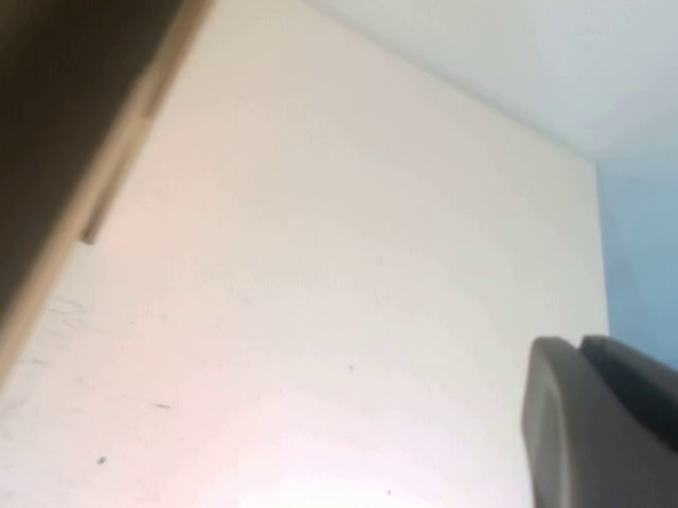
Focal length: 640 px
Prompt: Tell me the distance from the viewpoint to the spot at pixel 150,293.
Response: 0.441 m

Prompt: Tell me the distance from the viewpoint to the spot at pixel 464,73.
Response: 0.695 m

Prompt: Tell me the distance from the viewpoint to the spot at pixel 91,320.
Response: 0.416 m

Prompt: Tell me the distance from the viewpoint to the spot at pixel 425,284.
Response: 0.556 m

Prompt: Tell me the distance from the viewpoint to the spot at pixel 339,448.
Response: 0.450 m

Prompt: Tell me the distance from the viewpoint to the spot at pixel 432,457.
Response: 0.479 m

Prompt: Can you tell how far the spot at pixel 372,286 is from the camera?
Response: 0.529 m

